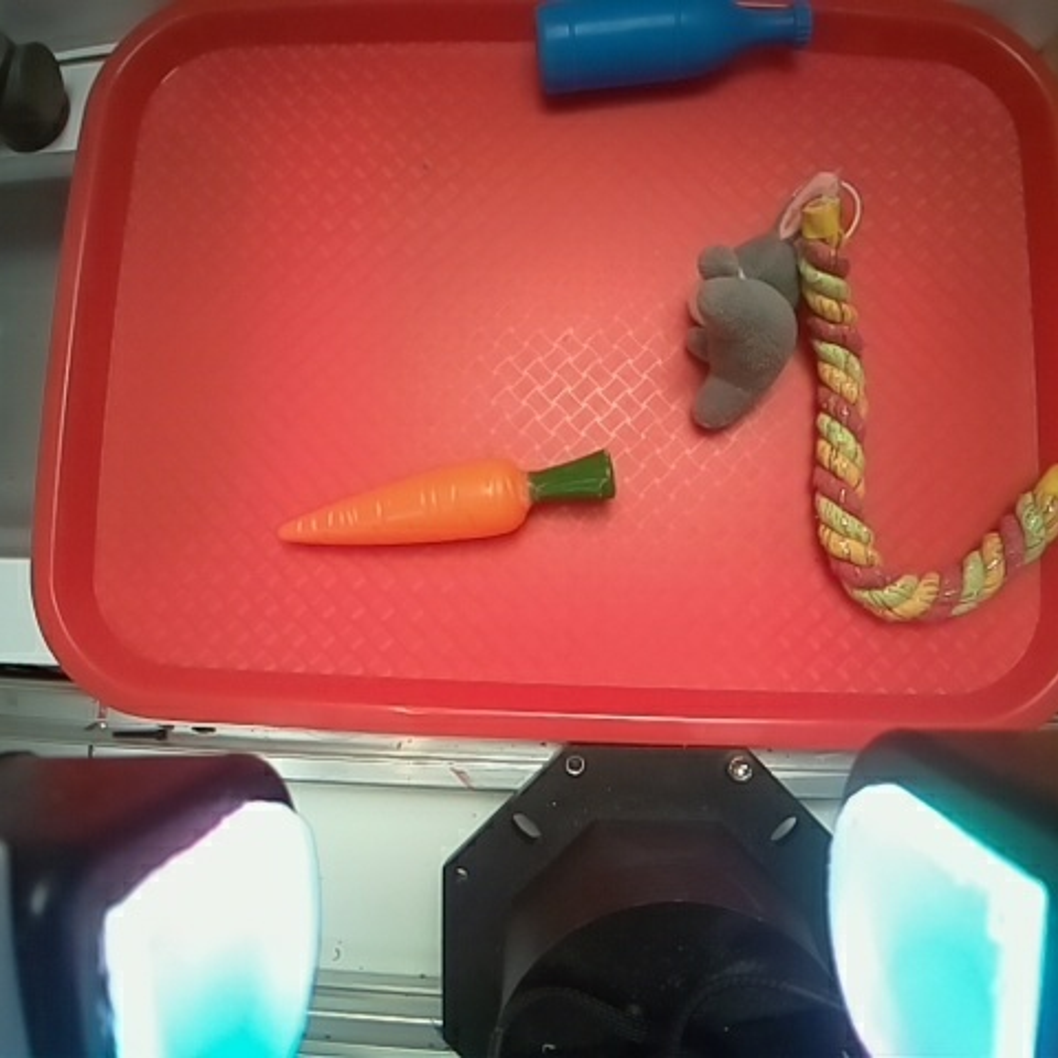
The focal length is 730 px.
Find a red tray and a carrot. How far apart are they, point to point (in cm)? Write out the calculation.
Red tray: at (318, 267), depth ≈ 29.4 cm
Carrot: at (444, 503), depth ≈ 26.7 cm
Difference in the image plane ≈ 11.3 cm
Depth difference = 29.4 − 26.7 = 2.7 cm
Total distance = √(difference in the image plane² + depth difference²) = √(11.3² + 2.7²) = 11.6 cm
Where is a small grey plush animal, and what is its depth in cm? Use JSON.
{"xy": [741, 333], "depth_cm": 24.3}
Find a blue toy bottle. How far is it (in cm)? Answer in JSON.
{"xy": [662, 40], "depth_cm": 26.9}
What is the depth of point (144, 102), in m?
0.297
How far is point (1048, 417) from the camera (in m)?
0.278
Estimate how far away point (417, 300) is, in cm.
29.2
